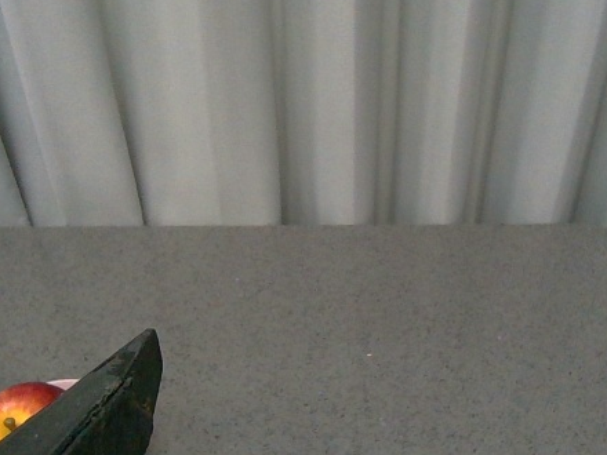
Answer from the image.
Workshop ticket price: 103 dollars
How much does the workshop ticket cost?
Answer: 103 dollars
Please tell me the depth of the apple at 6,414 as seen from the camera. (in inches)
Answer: 13.8 inches
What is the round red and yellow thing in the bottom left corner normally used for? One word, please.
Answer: Eating
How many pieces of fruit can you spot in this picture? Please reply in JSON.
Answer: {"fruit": 1}
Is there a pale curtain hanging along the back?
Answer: Yes, there is.
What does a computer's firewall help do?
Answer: Block unwanted network traffic
